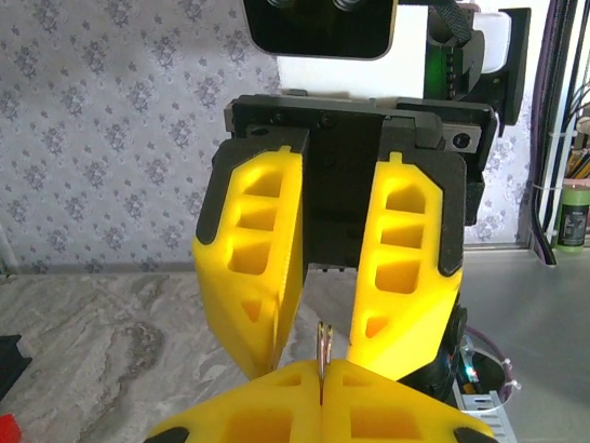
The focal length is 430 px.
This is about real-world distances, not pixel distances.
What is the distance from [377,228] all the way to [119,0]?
0.696m

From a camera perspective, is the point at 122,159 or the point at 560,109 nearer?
the point at 560,109

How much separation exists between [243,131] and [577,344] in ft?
1.811

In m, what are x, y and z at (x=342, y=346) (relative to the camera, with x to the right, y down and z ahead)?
(0.061, 0.162, 0.547)

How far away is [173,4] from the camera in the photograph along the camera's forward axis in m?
0.645

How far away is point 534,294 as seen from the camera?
60.9cm

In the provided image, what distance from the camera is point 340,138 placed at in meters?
0.143

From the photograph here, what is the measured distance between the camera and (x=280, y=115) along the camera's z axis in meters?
0.142

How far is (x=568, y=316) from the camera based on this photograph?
1.829ft

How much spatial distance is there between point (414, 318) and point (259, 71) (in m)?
0.638

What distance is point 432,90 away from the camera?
24.5 cm

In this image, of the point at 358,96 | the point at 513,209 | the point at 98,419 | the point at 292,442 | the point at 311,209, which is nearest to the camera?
the point at 292,442

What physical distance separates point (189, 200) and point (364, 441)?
0.752 meters

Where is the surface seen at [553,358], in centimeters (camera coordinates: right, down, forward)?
(31.4, 16.6, 49.4)

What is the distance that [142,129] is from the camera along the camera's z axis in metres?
0.733

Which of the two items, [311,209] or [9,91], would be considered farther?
[9,91]

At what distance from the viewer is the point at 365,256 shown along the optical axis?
10.7 cm

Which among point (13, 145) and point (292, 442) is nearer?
point (292, 442)

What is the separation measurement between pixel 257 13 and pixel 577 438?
1.589 feet

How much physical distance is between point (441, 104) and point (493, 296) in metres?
0.543

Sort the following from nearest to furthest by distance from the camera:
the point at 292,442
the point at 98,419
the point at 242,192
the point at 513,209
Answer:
the point at 292,442 → the point at 242,192 → the point at 98,419 → the point at 513,209

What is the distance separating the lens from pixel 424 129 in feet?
0.430

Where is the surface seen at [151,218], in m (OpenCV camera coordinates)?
(-0.267, -0.005, 0.804)
